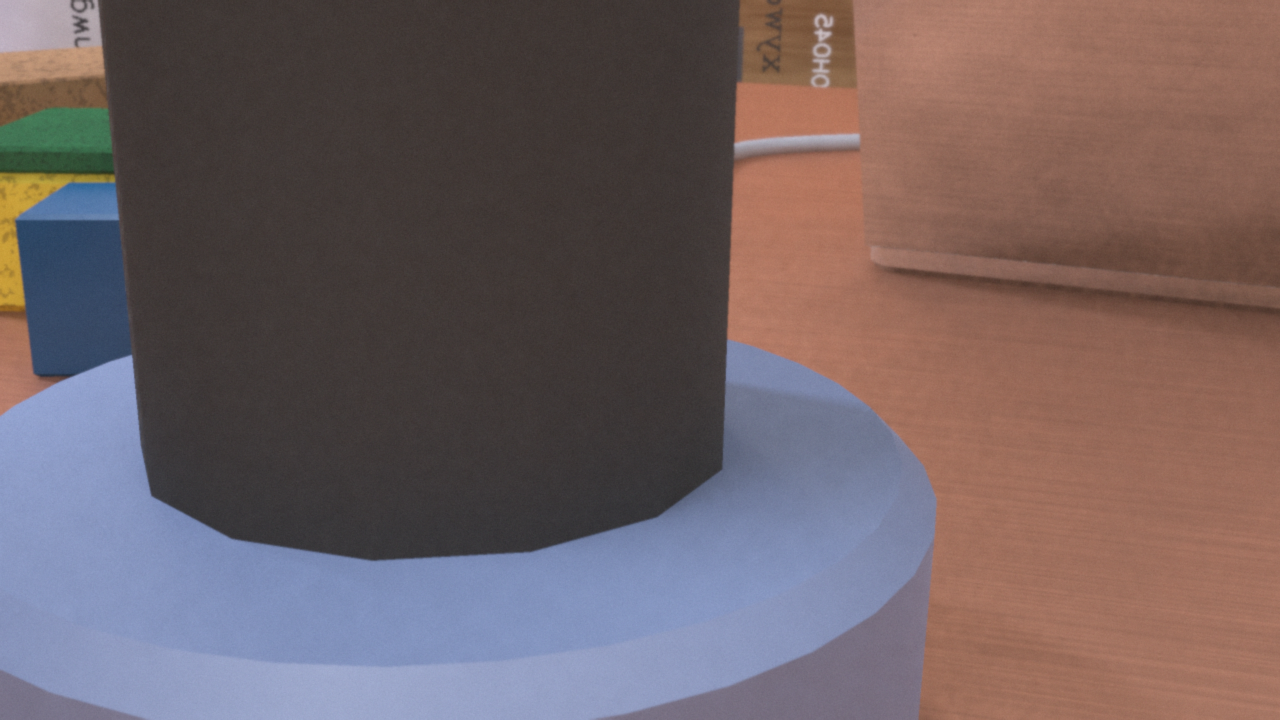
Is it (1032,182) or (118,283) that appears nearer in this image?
(118,283)

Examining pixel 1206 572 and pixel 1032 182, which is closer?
pixel 1206 572

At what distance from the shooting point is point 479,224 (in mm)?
123

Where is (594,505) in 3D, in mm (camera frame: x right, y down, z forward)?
(-4, 14, 136)

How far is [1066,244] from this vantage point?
35.0 cm

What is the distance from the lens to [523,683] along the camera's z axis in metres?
0.11

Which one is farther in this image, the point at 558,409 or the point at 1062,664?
the point at 1062,664

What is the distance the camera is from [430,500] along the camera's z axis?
5.13 inches

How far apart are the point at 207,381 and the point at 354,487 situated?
0.67 inches

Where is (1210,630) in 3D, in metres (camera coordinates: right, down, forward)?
(0.077, 0.036, 0.194)

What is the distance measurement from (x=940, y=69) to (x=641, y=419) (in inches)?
8.53

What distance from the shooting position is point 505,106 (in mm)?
120

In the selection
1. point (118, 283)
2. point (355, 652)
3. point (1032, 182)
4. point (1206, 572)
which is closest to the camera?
point (355, 652)

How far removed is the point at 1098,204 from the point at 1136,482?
0.12m

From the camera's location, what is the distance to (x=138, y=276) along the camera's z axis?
0.14 meters

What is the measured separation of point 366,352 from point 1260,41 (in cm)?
24.1

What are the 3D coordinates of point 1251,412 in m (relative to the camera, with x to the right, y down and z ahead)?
(0.117, 0.010, 0.277)

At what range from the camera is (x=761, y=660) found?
0.12 metres

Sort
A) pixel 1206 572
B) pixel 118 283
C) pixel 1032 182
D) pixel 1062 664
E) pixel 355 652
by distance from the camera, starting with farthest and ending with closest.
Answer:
pixel 1032 182 → pixel 118 283 → pixel 1206 572 → pixel 1062 664 → pixel 355 652

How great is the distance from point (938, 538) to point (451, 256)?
0.394 feet

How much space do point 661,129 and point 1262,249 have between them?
24.8 centimetres

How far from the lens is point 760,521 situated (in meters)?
0.14

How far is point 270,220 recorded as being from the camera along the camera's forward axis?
0.12 m
